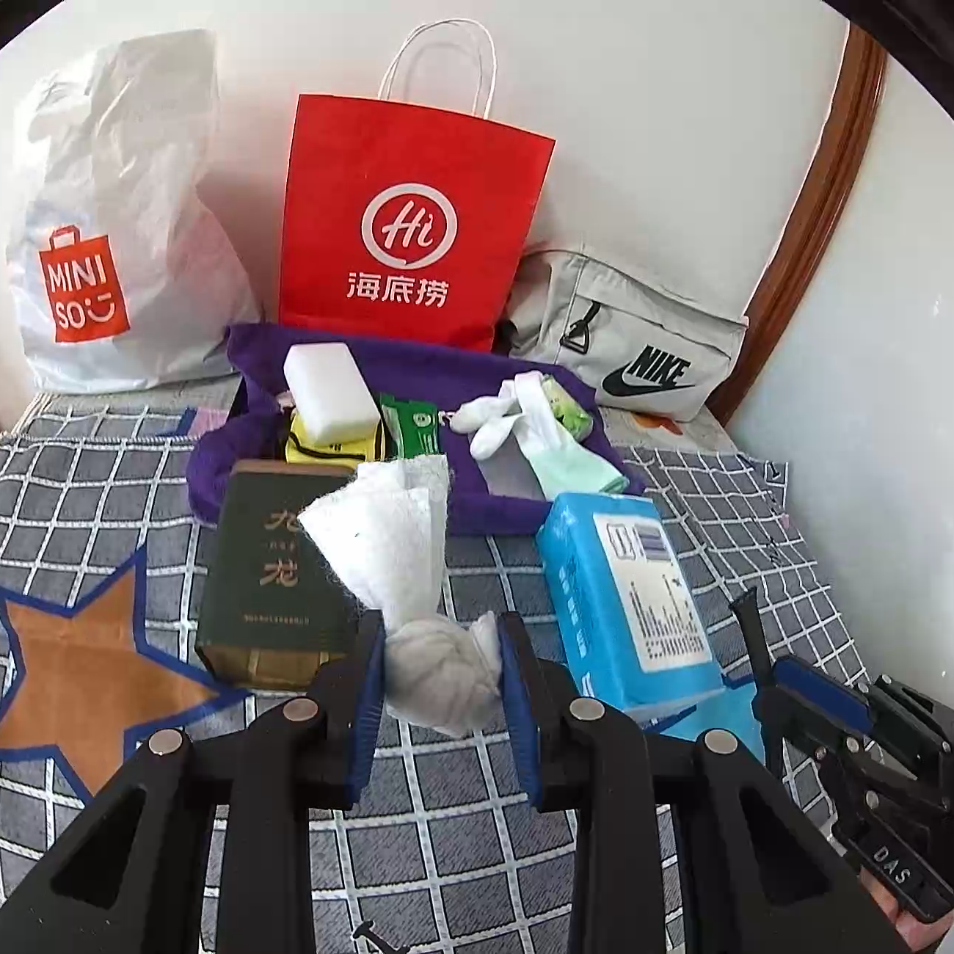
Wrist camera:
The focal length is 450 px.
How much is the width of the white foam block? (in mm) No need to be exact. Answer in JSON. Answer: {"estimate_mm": 55}
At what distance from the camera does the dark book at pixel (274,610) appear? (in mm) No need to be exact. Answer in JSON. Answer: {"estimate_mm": 195}
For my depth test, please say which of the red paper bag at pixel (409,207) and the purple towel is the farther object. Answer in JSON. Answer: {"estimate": "purple towel"}
